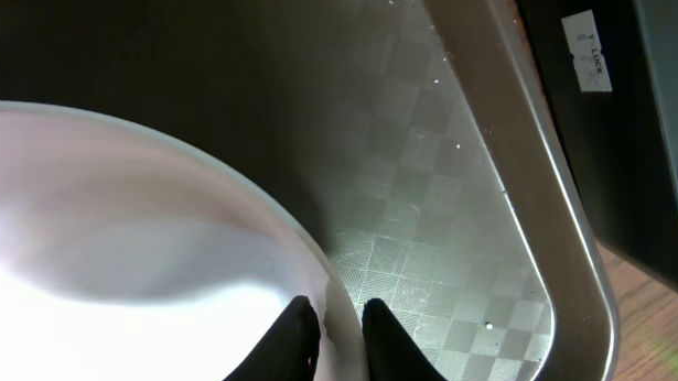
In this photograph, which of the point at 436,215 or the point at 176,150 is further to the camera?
the point at 436,215

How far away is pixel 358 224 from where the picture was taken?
0.378 feet

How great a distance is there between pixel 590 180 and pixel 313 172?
9.0 cm

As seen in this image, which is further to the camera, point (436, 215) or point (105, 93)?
point (436, 215)

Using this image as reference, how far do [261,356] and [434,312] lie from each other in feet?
0.266

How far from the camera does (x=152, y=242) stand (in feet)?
0.348

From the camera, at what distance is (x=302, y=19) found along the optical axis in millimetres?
101

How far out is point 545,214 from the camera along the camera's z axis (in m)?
0.120

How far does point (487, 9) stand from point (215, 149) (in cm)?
8.9

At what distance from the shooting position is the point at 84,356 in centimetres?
11.2

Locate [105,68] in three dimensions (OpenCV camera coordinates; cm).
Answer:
(-6.3, -3.3, 9.5)

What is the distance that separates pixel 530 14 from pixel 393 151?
0.188 ft

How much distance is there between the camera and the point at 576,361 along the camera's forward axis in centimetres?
13.6

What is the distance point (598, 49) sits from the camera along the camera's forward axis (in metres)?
0.093

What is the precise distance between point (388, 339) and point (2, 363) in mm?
120

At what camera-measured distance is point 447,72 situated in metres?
0.110

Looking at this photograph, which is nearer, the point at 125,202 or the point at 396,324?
the point at 396,324

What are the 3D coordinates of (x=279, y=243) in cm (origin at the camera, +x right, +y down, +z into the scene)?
(-1.8, 1.6, 10.7)

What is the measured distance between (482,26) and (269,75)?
0.064 metres

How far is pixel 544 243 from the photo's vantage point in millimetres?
126

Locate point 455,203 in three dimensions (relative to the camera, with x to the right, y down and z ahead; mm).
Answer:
(39, 4, 120)
